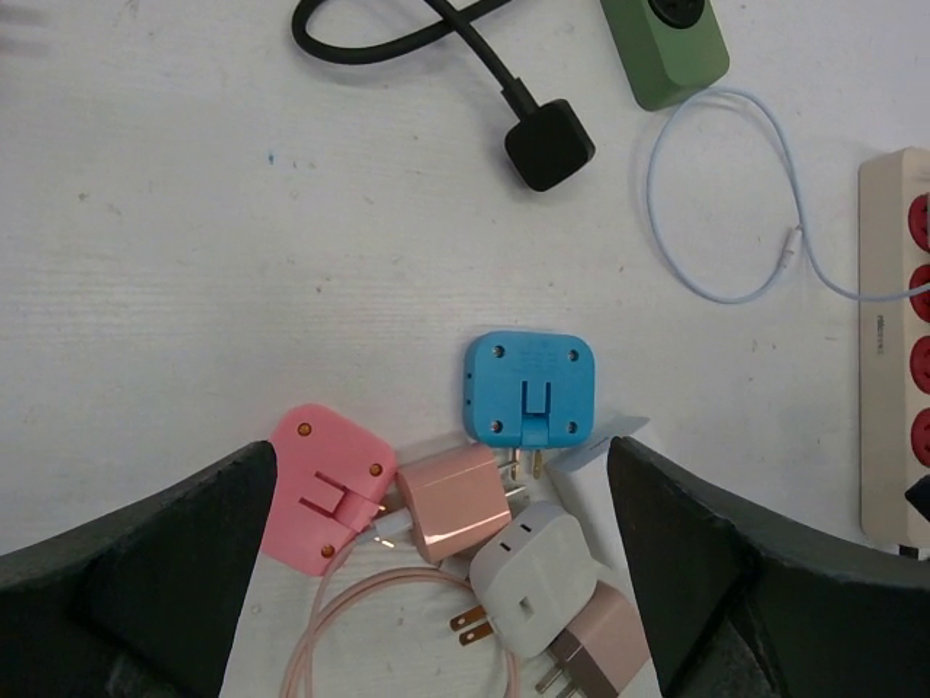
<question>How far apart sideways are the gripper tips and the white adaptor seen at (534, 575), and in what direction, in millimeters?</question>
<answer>right by 35</answer>
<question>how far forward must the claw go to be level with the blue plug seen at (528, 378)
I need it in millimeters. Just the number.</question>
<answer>93</answer>
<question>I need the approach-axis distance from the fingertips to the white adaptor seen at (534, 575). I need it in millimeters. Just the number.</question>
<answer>15</answer>
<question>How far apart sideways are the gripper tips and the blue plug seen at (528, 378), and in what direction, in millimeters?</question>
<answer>right by 35</answer>
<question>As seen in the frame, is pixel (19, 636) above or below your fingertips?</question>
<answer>below</answer>
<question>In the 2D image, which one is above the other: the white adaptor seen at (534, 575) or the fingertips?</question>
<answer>the fingertips</answer>
